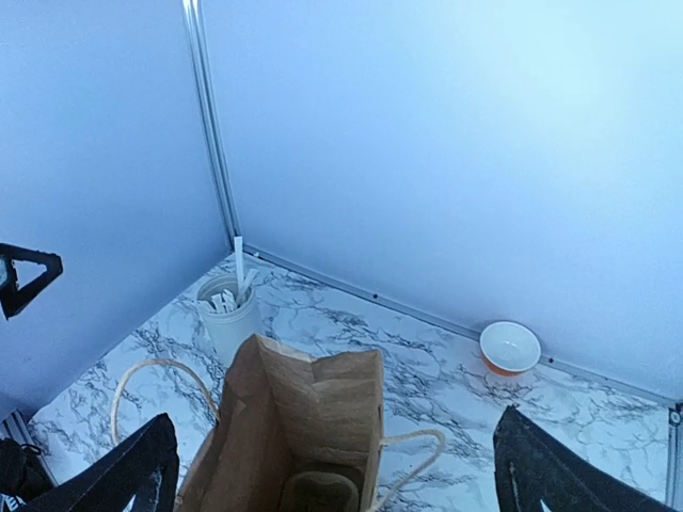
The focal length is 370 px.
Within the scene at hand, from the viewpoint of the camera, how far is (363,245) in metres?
0.775

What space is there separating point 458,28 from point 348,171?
339 millimetres

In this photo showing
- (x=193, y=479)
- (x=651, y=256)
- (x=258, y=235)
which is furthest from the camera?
(x=258, y=235)

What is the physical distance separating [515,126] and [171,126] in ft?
2.312

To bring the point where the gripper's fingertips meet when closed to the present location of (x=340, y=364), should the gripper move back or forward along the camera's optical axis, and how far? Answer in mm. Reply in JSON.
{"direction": "forward", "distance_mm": 223}

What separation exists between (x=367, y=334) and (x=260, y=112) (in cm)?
51.4

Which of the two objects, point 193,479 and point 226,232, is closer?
point 193,479

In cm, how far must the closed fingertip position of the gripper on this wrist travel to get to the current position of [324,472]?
46.6

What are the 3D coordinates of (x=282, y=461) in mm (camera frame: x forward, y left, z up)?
(435, 67, -278)

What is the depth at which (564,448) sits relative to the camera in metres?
0.067

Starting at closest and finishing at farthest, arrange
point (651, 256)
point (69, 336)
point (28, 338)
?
point (651, 256), point (28, 338), point (69, 336)

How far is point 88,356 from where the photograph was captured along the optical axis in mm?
701

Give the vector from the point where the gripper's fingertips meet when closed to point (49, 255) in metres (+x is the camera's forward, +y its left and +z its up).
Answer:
(0.143, 0.229, 0.050)

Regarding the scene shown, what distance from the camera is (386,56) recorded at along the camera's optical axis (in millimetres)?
530

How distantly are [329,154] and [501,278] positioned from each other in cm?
40.2

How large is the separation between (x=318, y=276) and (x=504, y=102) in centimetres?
57.2

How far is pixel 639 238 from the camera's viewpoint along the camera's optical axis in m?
0.431

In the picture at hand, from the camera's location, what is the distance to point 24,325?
21.83 inches

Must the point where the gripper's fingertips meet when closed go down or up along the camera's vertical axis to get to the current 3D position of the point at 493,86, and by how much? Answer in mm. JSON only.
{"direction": "up", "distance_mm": 293}

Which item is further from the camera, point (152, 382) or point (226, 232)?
point (226, 232)

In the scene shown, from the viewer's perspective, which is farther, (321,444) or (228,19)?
(228,19)

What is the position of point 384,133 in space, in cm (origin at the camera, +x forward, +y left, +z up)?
(61.0, -9.0, 20.6)

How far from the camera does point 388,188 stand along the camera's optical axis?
0.666m

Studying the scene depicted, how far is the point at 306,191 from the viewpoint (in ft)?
2.578

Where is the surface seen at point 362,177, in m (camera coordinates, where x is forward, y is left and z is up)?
(0.686, -0.056, 0.142)

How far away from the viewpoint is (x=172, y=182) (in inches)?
31.77

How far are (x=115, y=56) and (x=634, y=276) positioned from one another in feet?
3.390
